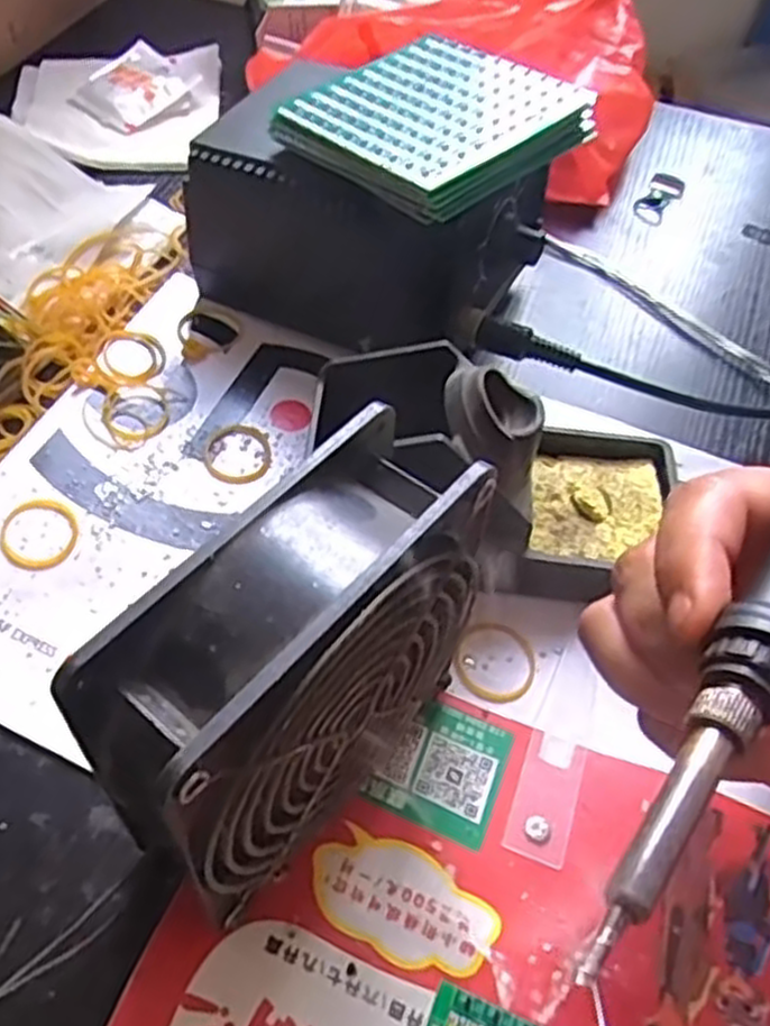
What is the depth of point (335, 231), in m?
0.36
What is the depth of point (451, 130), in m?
0.35
